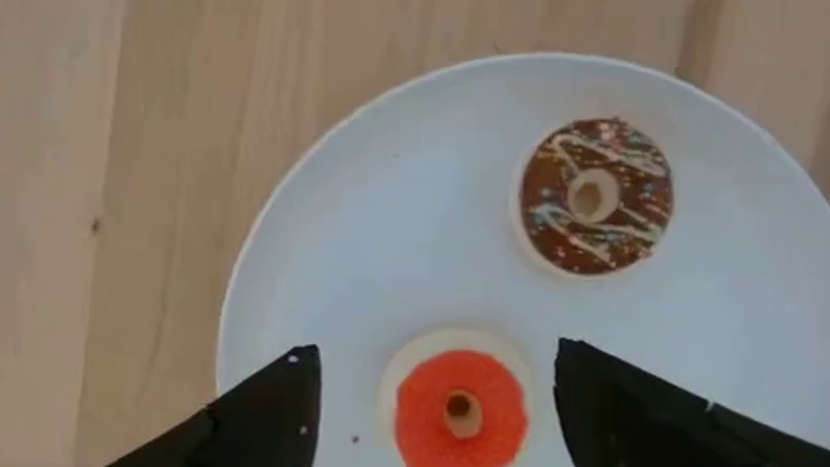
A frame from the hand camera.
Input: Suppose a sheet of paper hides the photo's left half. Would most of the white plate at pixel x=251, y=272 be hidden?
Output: yes
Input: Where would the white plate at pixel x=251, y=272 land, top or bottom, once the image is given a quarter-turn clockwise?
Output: top
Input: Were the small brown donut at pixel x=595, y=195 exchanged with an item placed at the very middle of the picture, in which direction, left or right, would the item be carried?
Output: right
